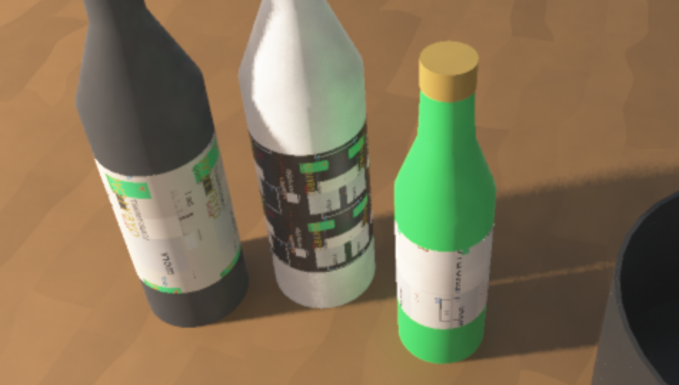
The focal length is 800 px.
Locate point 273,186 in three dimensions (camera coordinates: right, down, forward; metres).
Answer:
(-0.042, -0.004, 0.512)

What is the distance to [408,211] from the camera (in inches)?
18.06

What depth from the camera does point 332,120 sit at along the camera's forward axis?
0.470m

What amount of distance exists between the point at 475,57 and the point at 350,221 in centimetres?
16.9

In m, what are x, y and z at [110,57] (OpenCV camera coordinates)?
(-0.125, -0.073, 0.439)

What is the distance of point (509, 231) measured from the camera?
62.8 cm

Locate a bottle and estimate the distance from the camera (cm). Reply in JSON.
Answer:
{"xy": [445, 213], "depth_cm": 44.8}

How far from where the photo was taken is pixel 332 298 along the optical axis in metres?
0.581

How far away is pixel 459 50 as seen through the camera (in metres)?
0.410

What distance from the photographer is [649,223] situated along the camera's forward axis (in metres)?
0.485

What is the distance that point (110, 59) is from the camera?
0.439 m

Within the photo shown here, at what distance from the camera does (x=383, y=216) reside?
64.8 centimetres
